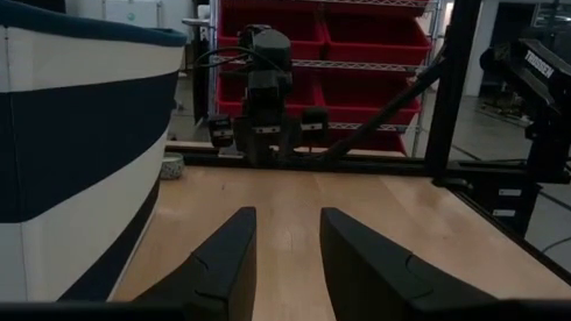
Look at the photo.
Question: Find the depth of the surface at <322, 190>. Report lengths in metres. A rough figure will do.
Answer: 0.67

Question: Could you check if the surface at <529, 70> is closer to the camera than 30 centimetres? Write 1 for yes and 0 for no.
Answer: 0

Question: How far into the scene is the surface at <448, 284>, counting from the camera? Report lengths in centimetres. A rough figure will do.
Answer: 7

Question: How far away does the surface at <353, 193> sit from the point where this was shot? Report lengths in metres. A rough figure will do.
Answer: 0.67

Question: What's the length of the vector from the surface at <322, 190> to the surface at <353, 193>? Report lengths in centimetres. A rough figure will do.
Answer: 5

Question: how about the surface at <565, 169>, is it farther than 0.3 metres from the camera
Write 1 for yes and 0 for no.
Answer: 1

